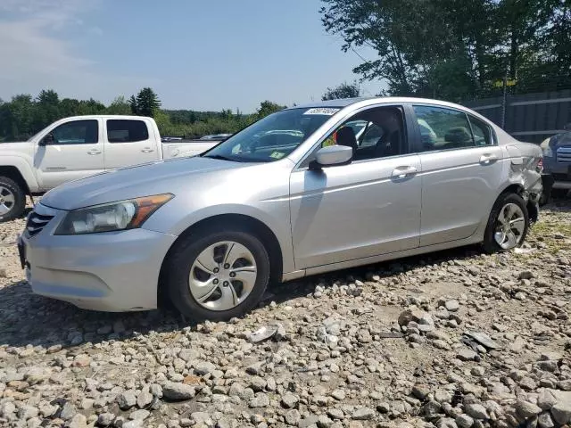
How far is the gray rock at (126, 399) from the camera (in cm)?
263.1
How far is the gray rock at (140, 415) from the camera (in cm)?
252.1
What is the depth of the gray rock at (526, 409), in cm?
239.5
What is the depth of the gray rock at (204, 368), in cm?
293.8
